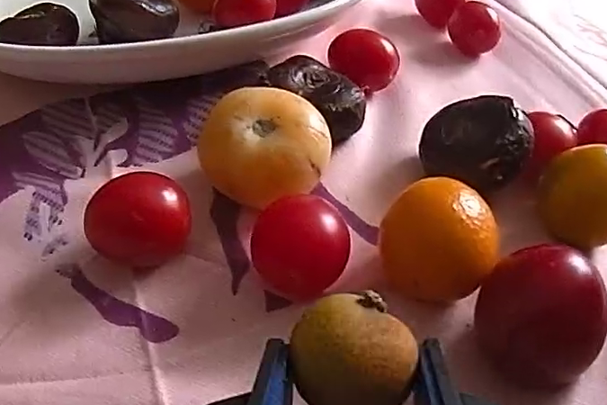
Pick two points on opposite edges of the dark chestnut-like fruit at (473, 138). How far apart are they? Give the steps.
True size ~ 4.0 cm
Opposite edges: (427, 123), (529, 156)
Size in the image = sqrt((529 - 427)**2 + (156 - 123)**2) = 107 px
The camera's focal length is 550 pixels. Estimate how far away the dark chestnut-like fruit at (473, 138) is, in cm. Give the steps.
Distance from the camera = focal length * true size / size in the image = 550 * 4.0 / 107 = 20.6 cm
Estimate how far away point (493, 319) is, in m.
0.140
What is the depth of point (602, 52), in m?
0.314
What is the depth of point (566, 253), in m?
0.141
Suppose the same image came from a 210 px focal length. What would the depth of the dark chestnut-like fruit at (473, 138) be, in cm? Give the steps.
Distance from the camera = focal length * true size / size in the image = 210 * 4.0 / 107 = 7.9 cm
